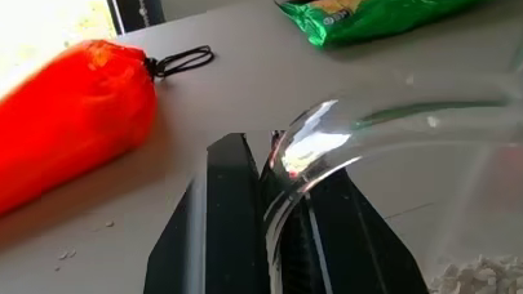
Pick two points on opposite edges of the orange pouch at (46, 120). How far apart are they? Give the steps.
Physical size ≈ 6.8 cm
Edges: (26, 80), (74, 177)
Size in the image = √((74 - 26)² + (177 - 80)²) = 108 px
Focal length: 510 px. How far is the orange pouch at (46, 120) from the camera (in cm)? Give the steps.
Depth = focal length · physical size / size in the image = 510 · 6.8 / 108 = 32.1 cm
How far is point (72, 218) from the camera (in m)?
0.285
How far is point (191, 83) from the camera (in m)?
0.411
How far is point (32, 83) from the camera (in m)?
0.315
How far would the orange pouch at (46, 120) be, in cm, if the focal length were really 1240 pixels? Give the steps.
Depth = focal length · physical size / size in the image = 1240 · 6.8 / 108 = 78.1 cm
